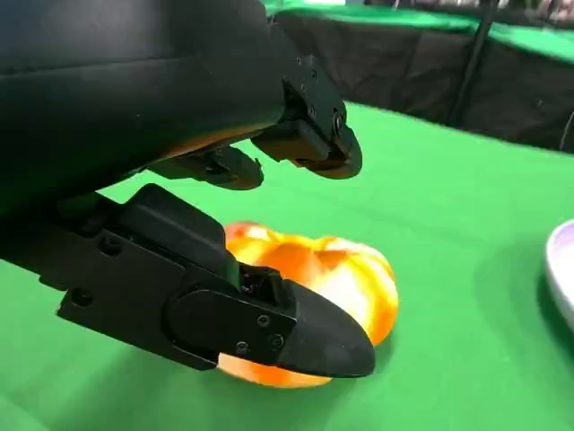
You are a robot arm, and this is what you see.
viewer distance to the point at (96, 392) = 152 millimetres
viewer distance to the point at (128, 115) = 61 millimetres
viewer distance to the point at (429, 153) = 421 millimetres
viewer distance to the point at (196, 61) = 69 millimetres
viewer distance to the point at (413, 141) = 453 millimetres
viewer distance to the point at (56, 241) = 74 millimetres
